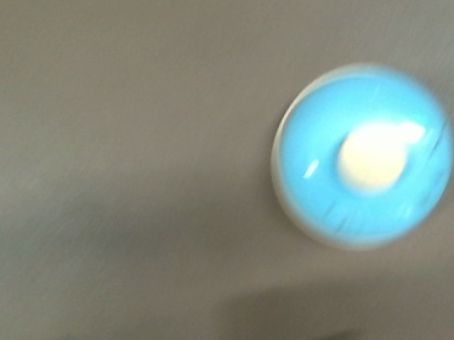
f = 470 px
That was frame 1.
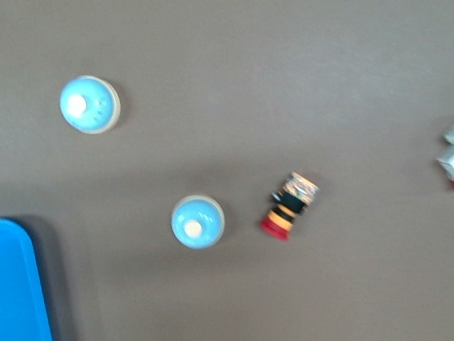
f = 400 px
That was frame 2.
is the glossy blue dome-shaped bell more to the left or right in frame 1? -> right
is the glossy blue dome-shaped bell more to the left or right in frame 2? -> left
